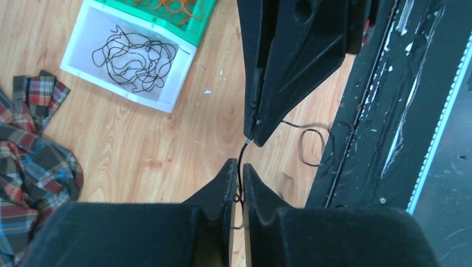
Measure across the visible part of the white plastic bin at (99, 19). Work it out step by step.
Physical size ≈ 18.7 cm
Opposite edges: (72, 34), (184, 78)
Size in the image = √((184 - 72)² + (78 - 34)²) = 120 px
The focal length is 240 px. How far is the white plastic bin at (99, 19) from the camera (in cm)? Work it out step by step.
Distance = focal length · physical size / size in the image = 240 · 18.7 / 120 = 37.4 cm
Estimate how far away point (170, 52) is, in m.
0.426
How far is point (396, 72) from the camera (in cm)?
39.3
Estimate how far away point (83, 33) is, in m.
0.383
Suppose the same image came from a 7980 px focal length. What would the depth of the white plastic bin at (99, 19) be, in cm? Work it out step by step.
Distance = focal length · physical size / size in the image = 7980 · 18.7 / 120 = 1243.5 cm
